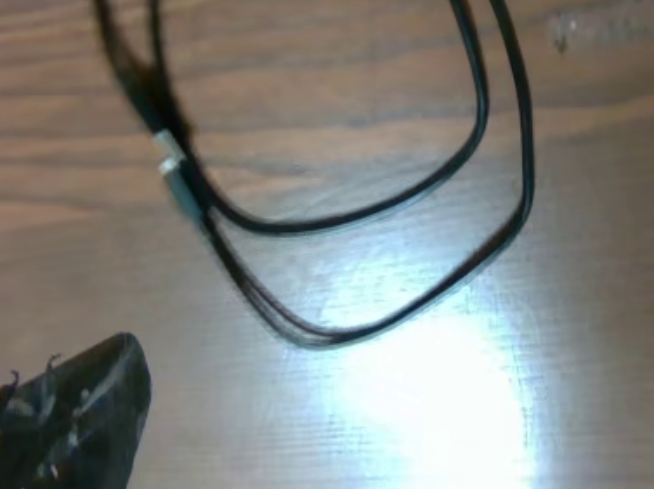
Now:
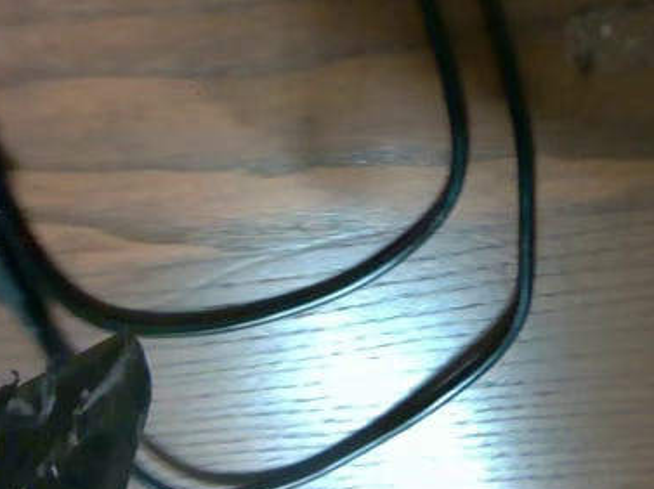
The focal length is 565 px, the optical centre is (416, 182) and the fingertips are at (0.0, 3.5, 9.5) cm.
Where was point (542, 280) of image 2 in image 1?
[539, 189]
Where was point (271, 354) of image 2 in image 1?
[363, 246]
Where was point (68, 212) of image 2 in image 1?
[228, 158]
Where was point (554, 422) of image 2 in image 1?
[551, 285]
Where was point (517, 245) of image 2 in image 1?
[522, 166]
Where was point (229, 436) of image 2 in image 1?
[336, 302]
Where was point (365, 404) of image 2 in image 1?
[425, 277]
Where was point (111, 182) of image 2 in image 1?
[256, 138]
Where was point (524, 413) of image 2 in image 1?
[531, 280]
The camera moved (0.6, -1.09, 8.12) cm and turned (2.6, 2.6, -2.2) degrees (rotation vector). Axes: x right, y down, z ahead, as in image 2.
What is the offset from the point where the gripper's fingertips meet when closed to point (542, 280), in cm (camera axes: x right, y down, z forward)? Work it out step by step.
Match in image 1: (539, 189)
Lens distortion: small
Without the rotation = (539, 189) rotated by (-2.6, -2.6, 2.2) degrees = (512, 219)
Shift in y = 219 - 280 = -61 px
Pixels from centre = 219 - 182 = 37 px
Depth = (focal length · move down - pixels from centre · move ahead) / shift = (565 · (-1.09) - 37 · 8.12) / (-61) = (-615.85 - 300.44) / (-61) = -916.29 / (-61) = 15.0 cm
Right of the camera = (x - centre x) · depth / focal length = (542 - 416) · 15.0 / 565 = 3.3 cm
Down from the camera = (y - centre y) · depth / focal length = (280 - 182) · 15.0 / 565 = 2.6 cm
Offset = (right, down, depth) - fingertips = (3.3, 2.6, 15.0) - (0.0, 3.5, 9.5) = (3.3, -0.9, 5.5) cm
Would closing now pinch that exact spot? no
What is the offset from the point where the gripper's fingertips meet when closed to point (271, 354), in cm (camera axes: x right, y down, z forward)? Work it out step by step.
Match in image 1: (363, 246)
Lens distortion: small
Without the rotation = (363, 246) rotated by (-2.6, -2.6, 2.2) degrees = (334, 270)
Shift in y = 270 - 354 = -84 px
Pixels from centre = 270 - 182 = 88 px
Depth = (focal length · move down - pixels from centre · move ahead) / shift = (565 · (-1.09) - 88 · 8.12) / (-84) = (-615.85 - 714.56) / (-84) = -1330.41 / (-84) = 15.8 cm
Right of the camera = (x - centre x) · depth / focal length = (271 - 416) · 15.8 / 565 = -4.1 cm
Down from the camera = (y - centre y) · depth / focal length = (354 - 182) · 15.8 / 565 = 4.8 cm
Offset = (right, down, depth) - fingertips = (-4.1, 4.8, 15.8) - (0.0, 3.5, 9.5) = (-4.1, 1.3, 6.3) cm
Would closing now pinch that exact spot? no
